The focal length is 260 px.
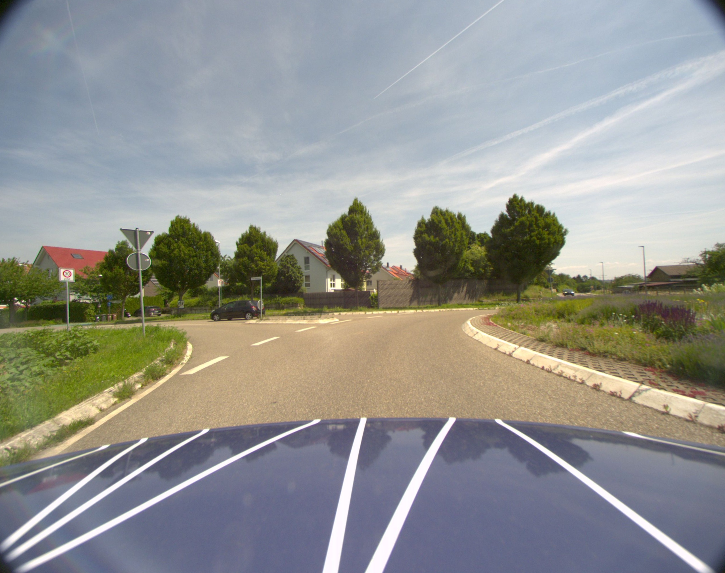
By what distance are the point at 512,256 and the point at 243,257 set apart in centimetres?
2504

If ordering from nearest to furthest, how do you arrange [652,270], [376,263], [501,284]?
1. [376,263]
2. [501,284]
3. [652,270]

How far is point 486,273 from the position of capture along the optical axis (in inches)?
1294

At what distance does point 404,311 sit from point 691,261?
2527 inches

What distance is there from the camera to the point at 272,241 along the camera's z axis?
25335 mm

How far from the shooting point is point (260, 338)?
412 inches

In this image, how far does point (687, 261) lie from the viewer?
152ft

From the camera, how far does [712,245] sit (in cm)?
4506

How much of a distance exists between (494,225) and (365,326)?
23.0 m

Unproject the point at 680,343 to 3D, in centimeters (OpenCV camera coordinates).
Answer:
(534, 95, 436)

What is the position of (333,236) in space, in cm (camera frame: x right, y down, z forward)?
(-230, -397, 2082)

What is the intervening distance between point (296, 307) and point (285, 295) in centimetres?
293

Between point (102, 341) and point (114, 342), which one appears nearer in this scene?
point (114, 342)

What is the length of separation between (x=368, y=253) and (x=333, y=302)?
10993 mm

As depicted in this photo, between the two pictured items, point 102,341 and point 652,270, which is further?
point 652,270

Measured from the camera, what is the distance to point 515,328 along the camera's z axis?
867cm

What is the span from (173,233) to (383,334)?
969 inches

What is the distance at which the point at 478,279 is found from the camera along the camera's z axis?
3308cm

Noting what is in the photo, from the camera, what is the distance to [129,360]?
6.68 meters

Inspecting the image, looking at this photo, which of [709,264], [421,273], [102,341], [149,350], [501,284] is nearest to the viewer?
[149,350]

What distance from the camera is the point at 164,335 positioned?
8.52 m

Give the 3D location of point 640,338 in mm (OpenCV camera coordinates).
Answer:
(5092, 949, 4774)

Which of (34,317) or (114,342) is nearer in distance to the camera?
(114,342)
